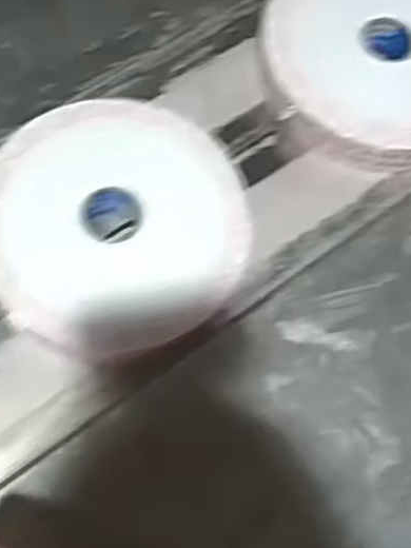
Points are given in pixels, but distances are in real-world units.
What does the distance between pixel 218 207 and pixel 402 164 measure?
0.482 ft

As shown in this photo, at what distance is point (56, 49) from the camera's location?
562mm

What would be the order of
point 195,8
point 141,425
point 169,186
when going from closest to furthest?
point 141,425 < point 169,186 < point 195,8

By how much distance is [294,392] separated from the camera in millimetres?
495

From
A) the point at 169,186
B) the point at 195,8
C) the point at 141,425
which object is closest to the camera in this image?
the point at 141,425

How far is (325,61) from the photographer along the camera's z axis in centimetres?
59.2

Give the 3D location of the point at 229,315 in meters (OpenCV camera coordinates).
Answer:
(0.015, 0.028, 0.533)

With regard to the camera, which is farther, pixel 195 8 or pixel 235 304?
pixel 195 8

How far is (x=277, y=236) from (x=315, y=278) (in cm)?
4.5

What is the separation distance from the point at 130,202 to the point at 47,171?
2.36 inches

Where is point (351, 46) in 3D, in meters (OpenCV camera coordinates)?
(0.110, -0.174, 0.597)

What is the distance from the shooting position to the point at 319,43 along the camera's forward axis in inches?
23.43

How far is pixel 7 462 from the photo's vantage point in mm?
486

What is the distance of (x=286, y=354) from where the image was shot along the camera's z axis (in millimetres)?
504

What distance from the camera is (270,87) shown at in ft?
1.916

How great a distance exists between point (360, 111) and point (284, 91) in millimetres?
58

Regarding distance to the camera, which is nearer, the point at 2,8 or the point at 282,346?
the point at 282,346

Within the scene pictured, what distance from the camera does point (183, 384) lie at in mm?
490

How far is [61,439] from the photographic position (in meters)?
0.487

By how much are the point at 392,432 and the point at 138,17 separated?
13.67 inches

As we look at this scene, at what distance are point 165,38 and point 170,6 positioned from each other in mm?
29

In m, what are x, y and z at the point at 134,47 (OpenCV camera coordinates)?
(-0.054, -0.172, 0.576)
